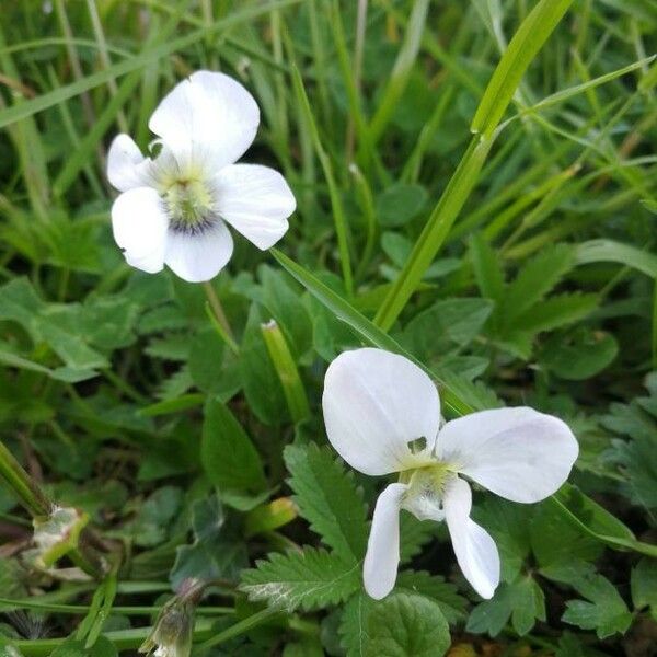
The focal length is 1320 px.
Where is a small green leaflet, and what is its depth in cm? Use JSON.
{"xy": [301, 579], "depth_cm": 15.8}
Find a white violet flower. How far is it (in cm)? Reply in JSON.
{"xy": [436, 458], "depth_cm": 15.1}
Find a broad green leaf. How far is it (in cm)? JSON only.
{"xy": [361, 323], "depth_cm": 16.3}
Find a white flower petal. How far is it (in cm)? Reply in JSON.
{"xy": [510, 451], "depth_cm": 14.6}
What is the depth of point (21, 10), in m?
0.244
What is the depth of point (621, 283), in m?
0.215
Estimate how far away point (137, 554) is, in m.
0.187
